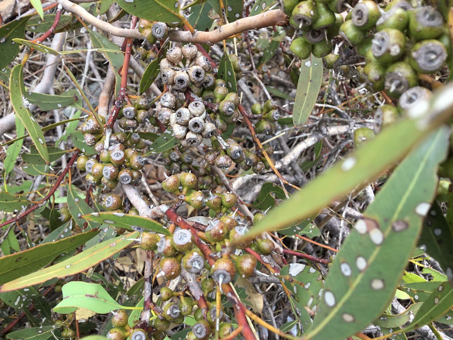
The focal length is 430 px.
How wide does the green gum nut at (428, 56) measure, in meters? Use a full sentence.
The span of the green gum nut at (428, 56) from edge to edge is 0.012 m.
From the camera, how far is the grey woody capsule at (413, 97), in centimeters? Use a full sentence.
Seen from the camera, the grey woody capsule at (413, 97) lies at a depth of 13.7 cm.
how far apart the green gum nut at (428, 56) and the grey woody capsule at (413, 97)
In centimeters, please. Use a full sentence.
The straight-line distance between the green gum nut at (428, 56) and the grey woody capsule at (413, 97) is 1.4 cm.
